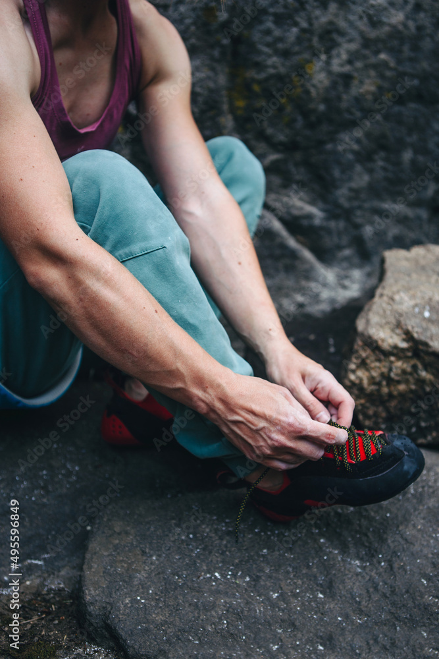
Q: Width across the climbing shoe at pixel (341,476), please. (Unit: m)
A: 0.106 m
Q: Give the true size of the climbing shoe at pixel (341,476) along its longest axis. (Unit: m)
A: 0.230 m
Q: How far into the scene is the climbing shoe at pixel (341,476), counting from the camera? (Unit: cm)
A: 81.3 cm
